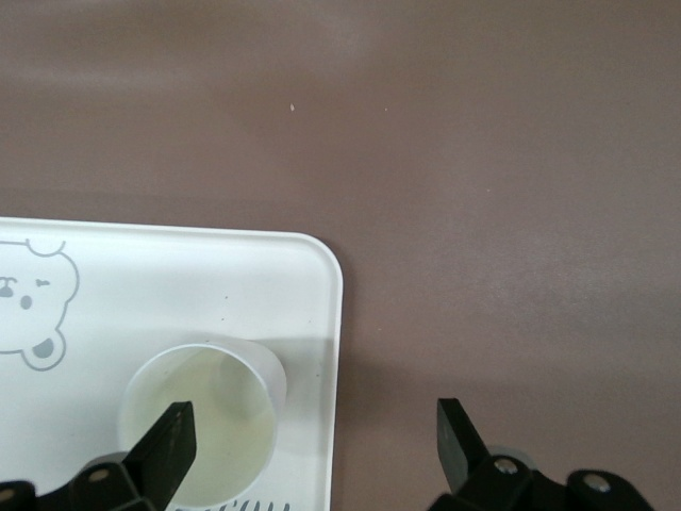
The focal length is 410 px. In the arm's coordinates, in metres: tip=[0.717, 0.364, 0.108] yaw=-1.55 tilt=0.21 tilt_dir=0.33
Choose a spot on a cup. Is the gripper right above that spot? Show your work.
Cup: at (232, 378)
Where the gripper would land: (335, 362)
Error right in the picture ≈ -0.069 m
Error up in the picture ≈ -0.012 m
Picture right, in the arm's axes = (cos(yaw), sin(yaw)) = (cos(-1.55), sin(-1.55)) = (0.021, -1.000)
Picture up, in the arm's axes = (-sin(yaw), cos(yaw)) = (1.000, 0.021)
Move = error right · picture right + error up · picture up = -0.069 · (0.021, -1.000) + (-0.012) · (1.000, 0.021) = (-0.013, 0.069) m
Goal = tip + move = (0.717, 0.364) + (-0.013, 0.069) = (0.704, 0.433) m
Distance to move = √((-0.013)² + 0.069²) = 0.070 m
Lined up (within 0.02 m)? 0.070 ≥ 0.02, so no
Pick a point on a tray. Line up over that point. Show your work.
Tray: at (98, 297)
Where the gripper would land: (335, 362)
Error right in the picture ≈ -0.163 m
Error up in the picture ≈ 0.043 m
Picture right, in the arm's axes = (cos(yaw), sin(yaw)) = (cos(-1.55), sin(-1.55)) = (0.021, -1.000)
Picture up, in the arm's axes = (-sin(yaw), cos(yaw)) = (1.000, 0.021)
Move = error right · picture right + error up · picture up = -0.163 · (0.021, -1.000) + 0.043 · (1.000, 0.021) = (0.040, 0.164) m
Goal = tip + move = (0.717, 0.364) + (0.040, 0.164) = (0.757, 0.528) m
Distance to move = √(0.040² + 0.164²) = 0.169 m
Lined up before the move (within 0.02 m)? 0.169 ≥ 0.02, so no
